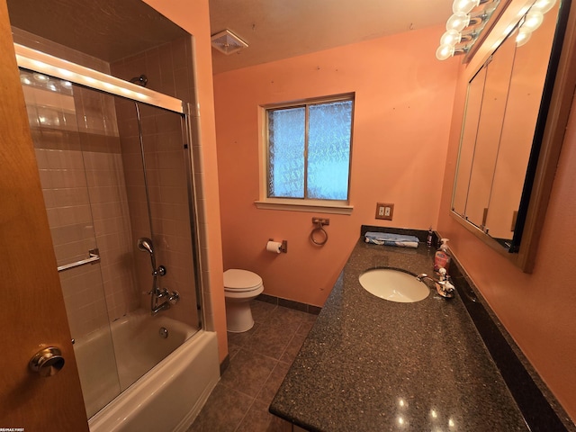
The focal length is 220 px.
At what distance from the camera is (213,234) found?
139 cm

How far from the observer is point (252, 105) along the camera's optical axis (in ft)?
6.89

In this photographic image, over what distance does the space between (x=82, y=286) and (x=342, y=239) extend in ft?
6.49

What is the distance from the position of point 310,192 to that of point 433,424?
1.79 metres

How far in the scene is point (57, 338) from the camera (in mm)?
536

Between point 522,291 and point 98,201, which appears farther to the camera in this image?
point 98,201

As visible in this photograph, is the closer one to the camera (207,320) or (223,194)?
(207,320)

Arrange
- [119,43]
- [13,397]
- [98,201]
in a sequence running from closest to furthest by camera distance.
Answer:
[13,397], [119,43], [98,201]

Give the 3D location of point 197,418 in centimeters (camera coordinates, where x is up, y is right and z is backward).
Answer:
(-118, -53, -127)

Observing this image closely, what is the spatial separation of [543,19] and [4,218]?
1380 millimetres

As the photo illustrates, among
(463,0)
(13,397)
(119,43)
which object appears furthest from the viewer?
(119,43)

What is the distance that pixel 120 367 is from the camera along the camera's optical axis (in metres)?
1.38

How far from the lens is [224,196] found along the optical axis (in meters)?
2.41

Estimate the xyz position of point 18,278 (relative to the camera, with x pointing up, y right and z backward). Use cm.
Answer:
(-13, -58, -47)

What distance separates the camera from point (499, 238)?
696 millimetres

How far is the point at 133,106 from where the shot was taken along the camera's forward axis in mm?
1410

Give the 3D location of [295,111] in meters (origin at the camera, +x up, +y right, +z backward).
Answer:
(1.00, 0.07, -2.08)

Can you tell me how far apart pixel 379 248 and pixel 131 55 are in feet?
6.90

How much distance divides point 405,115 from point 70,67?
1904 mm

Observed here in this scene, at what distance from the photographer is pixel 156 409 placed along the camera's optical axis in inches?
39.8

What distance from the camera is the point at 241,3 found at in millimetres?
1321

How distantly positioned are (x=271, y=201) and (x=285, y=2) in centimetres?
146

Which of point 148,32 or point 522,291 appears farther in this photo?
point 148,32
